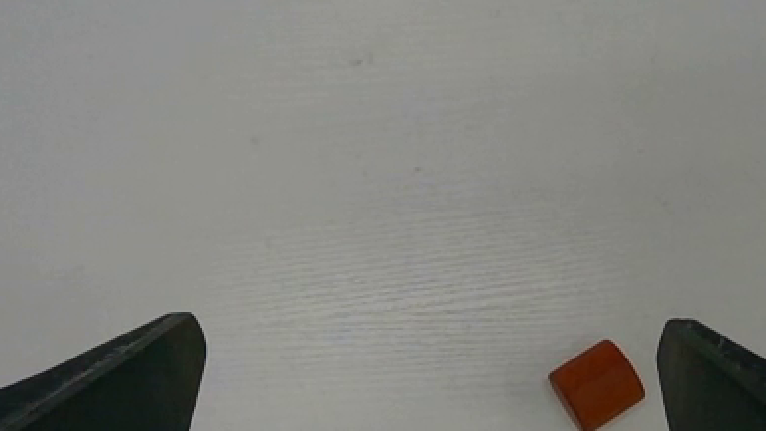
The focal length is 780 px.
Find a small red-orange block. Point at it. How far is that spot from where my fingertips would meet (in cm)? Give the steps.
Where the fingertips would meet: pixel (429, 333), depth ~ 14.9 cm
Small red-orange block: pixel (596, 386), depth ~ 31.2 cm
Forward = object depth - fingertip depth = 31.2 - 14.9 = 16.3 cm
Right of the fingertips ~ 6.1 cm
Down from the fingertips ~ 4.0 cm
Total distance = sqrt(forward**2 + right**2 + down**2) = sqrt(16.3**2 + 6.1**2 + 4.0**2) = 17.9 cm
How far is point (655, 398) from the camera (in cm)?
32.9
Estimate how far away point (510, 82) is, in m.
0.358
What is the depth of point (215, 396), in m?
0.333
